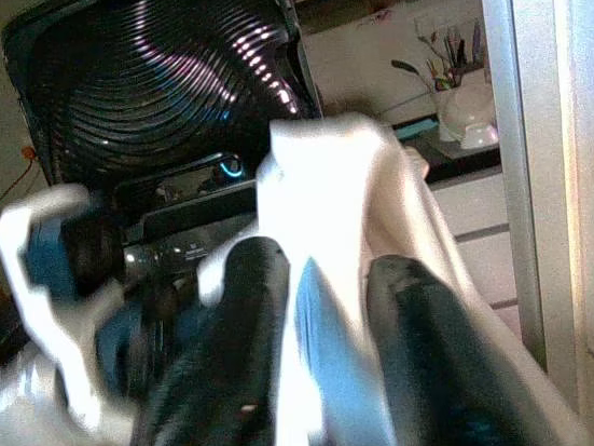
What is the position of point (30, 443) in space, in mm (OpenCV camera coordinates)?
(-123, 102, 200)

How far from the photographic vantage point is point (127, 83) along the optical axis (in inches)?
26.79

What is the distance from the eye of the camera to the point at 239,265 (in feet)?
0.281

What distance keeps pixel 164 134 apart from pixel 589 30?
596 millimetres

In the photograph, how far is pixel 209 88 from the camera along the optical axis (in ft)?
2.201

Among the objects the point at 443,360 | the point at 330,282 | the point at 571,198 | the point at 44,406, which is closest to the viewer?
the point at 443,360

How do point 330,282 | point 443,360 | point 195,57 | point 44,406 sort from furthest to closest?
point 195,57 > point 44,406 > point 330,282 > point 443,360

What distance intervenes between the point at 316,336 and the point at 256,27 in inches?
25.22

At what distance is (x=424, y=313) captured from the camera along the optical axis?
7.3cm

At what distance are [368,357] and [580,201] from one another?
0.749ft

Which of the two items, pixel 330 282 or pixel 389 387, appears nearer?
pixel 389 387

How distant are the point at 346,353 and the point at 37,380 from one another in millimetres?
159

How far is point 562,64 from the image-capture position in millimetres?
233

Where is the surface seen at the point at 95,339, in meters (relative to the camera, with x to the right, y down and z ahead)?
(-0.084, 0.049, 0.181)

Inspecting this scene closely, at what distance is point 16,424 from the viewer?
0.196 metres

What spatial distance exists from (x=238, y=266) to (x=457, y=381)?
44 mm

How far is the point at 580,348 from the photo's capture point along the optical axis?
0.306 metres

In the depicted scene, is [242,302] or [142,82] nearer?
[242,302]

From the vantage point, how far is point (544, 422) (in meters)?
0.061

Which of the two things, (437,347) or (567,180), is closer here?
(437,347)

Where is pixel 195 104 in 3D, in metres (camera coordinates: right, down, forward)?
(-0.157, -0.184, 0.678)

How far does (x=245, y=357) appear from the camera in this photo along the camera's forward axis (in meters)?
0.065
